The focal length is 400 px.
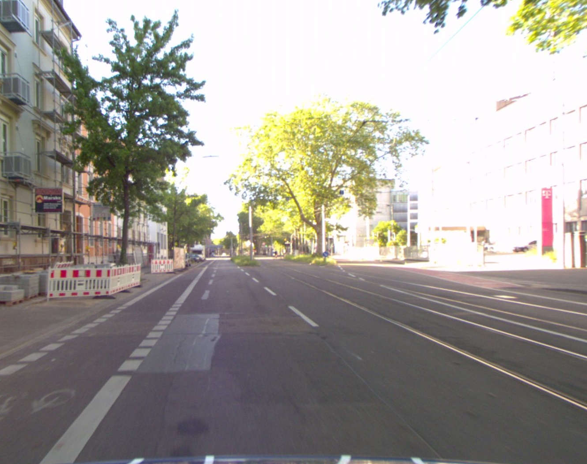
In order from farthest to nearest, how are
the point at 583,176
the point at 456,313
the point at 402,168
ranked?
the point at 583,176
the point at 402,168
the point at 456,313

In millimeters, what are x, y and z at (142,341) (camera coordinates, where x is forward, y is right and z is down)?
(7134, -2871, 2076)

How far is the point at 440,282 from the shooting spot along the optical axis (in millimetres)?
17948

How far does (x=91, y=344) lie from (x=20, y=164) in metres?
12.7

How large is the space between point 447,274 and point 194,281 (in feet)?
43.5

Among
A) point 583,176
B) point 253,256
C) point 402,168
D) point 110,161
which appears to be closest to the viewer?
point 110,161

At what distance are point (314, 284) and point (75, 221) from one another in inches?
623

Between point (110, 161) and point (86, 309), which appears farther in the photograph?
point (110, 161)

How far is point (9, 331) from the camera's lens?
7.45 m

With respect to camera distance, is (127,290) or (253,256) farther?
(253,256)

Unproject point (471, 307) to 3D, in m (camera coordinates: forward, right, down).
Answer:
(10.89, 4.20, 1.88)

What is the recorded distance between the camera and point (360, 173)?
5532 cm

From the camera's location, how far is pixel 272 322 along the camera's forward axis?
8.55 metres

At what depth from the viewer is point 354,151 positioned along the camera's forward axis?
177 ft

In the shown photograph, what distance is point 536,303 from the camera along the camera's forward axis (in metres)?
11.9

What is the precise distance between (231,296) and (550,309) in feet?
27.0

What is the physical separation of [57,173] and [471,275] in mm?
21755

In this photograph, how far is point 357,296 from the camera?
42.4ft

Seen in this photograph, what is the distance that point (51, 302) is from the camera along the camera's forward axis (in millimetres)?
11694

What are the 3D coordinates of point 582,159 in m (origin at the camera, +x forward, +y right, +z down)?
(60.72, 35.55, -8.94)

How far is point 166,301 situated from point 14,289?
15.3ft

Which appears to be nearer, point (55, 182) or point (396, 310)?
point (396, 310)

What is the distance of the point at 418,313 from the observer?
31.8 feet
